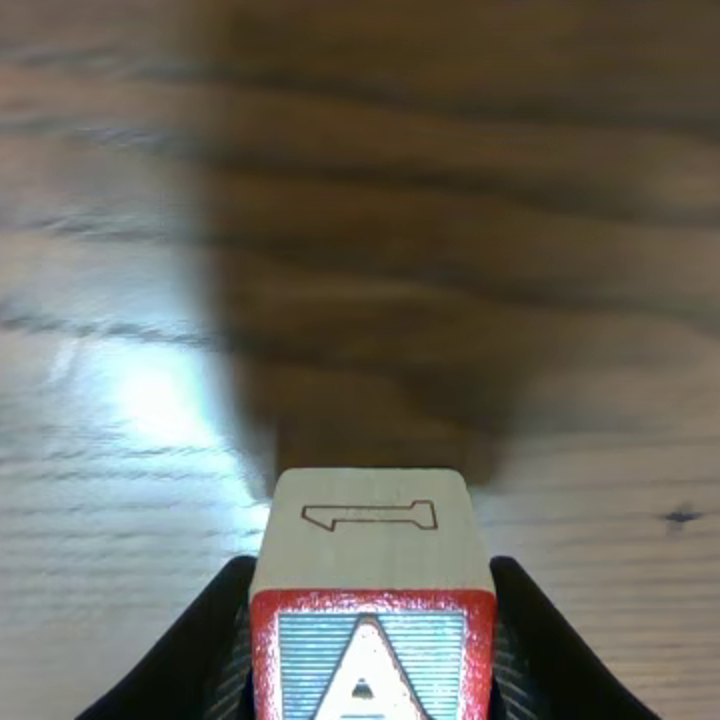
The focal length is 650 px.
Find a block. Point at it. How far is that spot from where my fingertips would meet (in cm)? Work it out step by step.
Where the fingertips would meet: at (360, 590), depth ≈ 9.5 cm
Block: at (373, 589), depth ≈ 7.6 cm
Forward = object depth - fingertip depth = 7.6 - 9.5 = -1.9 cm
Right of the fingertips ≈ 0.2 cm
Down from the fingertips ≈ -0.7 cm
Distance = sqrt(forward^2 + right^2 + down^2) = sqrt((-1.9)^2 + 0.2^2 + (-0.7)^2) = 2.0 cm
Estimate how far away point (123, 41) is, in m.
0.078
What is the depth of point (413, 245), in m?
0.090
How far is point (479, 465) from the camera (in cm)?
10.5
